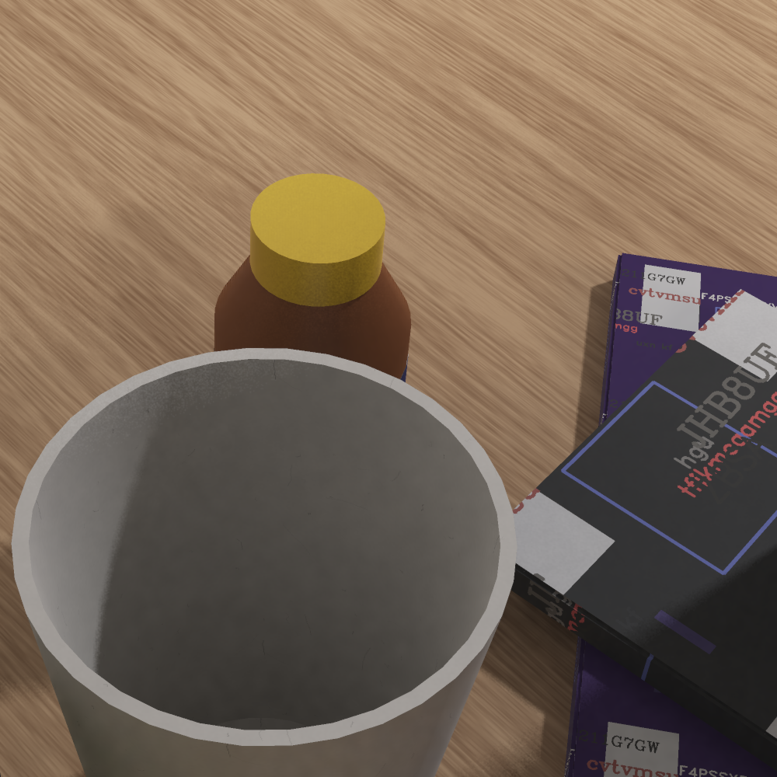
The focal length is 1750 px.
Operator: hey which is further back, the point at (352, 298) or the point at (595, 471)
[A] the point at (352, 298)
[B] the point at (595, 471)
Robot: [B]
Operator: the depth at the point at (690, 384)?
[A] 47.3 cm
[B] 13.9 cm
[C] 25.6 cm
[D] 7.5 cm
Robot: [A]
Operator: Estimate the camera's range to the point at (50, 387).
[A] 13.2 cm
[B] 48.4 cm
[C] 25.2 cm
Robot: [B]
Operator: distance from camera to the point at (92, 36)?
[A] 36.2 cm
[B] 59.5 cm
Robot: [B]
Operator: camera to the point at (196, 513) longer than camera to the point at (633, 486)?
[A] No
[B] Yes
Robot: [A]
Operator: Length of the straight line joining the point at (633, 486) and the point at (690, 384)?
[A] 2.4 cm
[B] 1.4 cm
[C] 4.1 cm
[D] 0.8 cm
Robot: [C]
